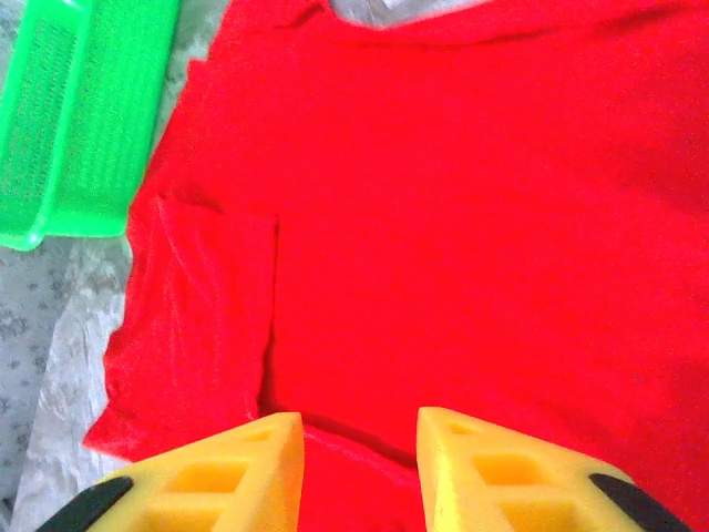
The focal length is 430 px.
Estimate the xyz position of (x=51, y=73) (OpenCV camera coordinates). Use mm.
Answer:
(-411, -261, 578)

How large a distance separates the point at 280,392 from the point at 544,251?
0.19 m

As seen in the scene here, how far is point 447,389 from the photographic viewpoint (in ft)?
0.74

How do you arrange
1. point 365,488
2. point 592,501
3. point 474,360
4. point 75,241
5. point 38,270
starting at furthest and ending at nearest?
point 38,270
point 75,241
point 365,488
point 474,360
point 592,501

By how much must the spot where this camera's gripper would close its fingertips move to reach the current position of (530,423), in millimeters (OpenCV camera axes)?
(79, 37, 105)

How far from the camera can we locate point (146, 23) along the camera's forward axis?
1.509 feet

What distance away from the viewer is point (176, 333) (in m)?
0.37

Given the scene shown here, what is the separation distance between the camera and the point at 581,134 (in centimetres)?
20.6

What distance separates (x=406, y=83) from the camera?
0.28m

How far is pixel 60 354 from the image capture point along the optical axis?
55.1 centimetres

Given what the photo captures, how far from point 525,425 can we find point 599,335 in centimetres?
5.3

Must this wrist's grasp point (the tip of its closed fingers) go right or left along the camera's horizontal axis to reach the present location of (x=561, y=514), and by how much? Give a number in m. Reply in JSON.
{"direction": "right", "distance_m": 0.027}

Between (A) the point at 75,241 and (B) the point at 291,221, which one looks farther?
(A) the point at 75,241

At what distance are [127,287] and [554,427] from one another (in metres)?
0.42

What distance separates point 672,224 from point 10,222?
0.67 meters

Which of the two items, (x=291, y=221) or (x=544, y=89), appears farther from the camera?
(x=291, y=221)

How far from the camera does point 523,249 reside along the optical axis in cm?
21.5

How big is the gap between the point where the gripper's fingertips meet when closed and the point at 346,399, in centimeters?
17.6

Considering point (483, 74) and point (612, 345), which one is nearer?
point (612, 345)

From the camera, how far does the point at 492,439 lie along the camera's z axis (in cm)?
7.5

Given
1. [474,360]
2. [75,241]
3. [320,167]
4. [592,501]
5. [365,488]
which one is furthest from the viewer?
[75,241]

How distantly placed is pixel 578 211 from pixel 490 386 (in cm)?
9.4

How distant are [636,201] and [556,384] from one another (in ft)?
0.29

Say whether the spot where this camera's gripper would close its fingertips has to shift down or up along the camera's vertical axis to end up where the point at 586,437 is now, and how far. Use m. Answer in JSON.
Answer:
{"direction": "down", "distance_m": 0.038}

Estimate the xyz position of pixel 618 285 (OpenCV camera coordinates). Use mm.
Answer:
(114, 8, 187)

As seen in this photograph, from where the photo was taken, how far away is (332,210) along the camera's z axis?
11.65 inches

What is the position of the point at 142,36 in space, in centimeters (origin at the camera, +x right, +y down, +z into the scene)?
(-22.8, -24.6, 45.6)
